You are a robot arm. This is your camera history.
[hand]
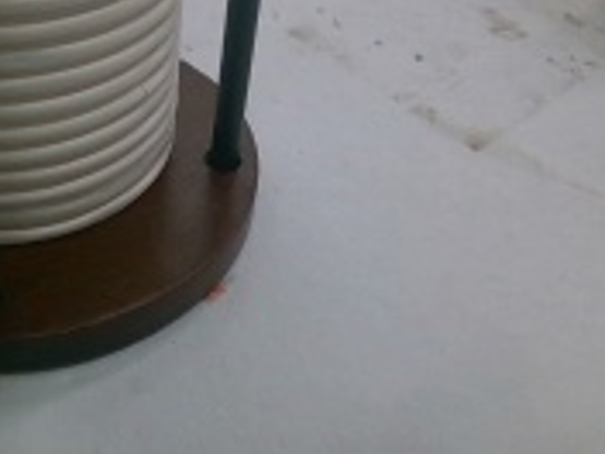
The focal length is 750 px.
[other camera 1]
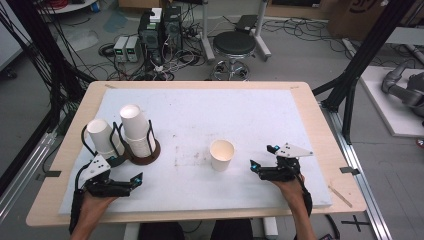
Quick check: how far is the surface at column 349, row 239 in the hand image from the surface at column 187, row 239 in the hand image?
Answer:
Roughly 0.042m
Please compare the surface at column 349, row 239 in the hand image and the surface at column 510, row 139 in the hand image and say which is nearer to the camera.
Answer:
The surface at column 349, row 239 in the hand image
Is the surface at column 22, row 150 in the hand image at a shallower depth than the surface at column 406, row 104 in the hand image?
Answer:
Yep
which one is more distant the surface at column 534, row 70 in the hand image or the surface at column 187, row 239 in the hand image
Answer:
The surface at column 534, row 70 in the hand image
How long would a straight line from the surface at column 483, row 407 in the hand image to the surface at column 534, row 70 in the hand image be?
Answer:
Roughly 0.136m
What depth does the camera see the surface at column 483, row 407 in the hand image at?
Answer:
Roughly 0.152m
